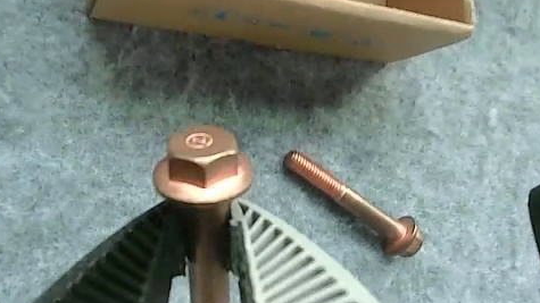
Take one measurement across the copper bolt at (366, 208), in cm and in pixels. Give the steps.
True size ≈ 6.9 cm
Opposite edges: (303, 154), (417, 251)
Apparent size = √((417 − 303)² + (251 − 154)²) = 150 px
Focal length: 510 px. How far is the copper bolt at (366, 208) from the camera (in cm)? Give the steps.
Distance from the camera = focal length × true size ÷ apparent size = 510 × 6.9 ÷ 150 = 23.5 cm
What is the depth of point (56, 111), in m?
0.197
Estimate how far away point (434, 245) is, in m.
0.258
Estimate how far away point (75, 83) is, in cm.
20.2
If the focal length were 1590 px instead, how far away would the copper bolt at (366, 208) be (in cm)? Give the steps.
Distance from the camera = focal length × true size ÷ apparent size = 1590 × 6.9 ÷ 150 = 73.1 cm
